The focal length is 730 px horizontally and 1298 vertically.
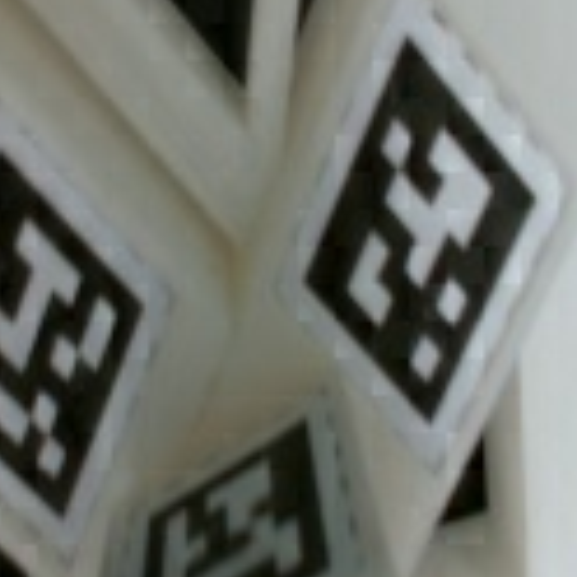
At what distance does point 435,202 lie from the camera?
0.090 meters

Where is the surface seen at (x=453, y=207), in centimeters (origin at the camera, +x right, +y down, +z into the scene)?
(2.0, -0.5, 9.0)

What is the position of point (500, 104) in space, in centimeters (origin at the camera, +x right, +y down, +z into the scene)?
(2.4, -1.2, 8.8)

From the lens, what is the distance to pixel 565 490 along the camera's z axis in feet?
0.585

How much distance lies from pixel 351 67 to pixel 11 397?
0.155 feet

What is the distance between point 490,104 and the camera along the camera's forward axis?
8.8 centimetres

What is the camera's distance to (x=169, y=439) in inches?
3.63

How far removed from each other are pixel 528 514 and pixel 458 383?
0.094 metres

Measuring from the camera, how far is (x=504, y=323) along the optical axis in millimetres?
93

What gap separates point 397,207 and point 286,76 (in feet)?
0.056

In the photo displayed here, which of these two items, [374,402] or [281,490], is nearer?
[281,490]

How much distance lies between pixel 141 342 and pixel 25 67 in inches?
0.90

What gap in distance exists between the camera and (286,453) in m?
0.077

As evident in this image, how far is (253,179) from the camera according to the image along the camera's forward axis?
0.095 m

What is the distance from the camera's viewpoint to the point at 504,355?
94 millimetres

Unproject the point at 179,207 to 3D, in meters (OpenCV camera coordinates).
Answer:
(-0.014, -0.006, 0.091)

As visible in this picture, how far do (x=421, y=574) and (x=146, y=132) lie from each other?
0.431 ft

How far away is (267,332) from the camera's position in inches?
3.58
